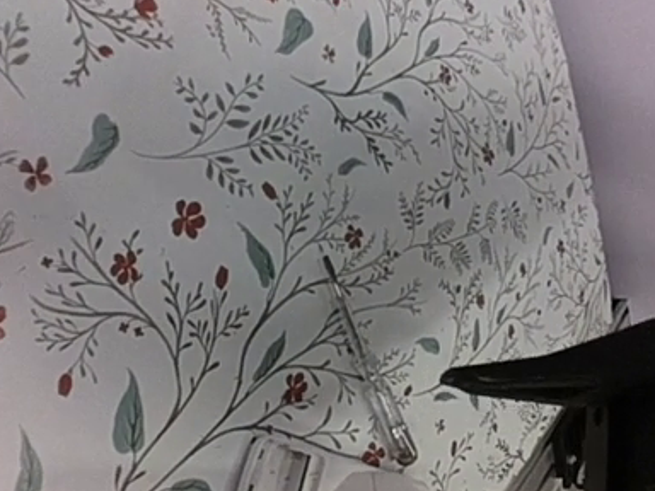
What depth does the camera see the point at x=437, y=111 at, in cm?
I'd say 38.8 cm.
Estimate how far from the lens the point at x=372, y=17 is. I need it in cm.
34.2 cm or so.
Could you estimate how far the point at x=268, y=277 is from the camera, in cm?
Depth: 26.7 cm.
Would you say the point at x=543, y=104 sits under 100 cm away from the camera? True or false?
True.
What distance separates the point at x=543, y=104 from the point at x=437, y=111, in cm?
Best guess: 21.5 cm.
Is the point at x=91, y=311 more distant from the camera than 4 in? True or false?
True.
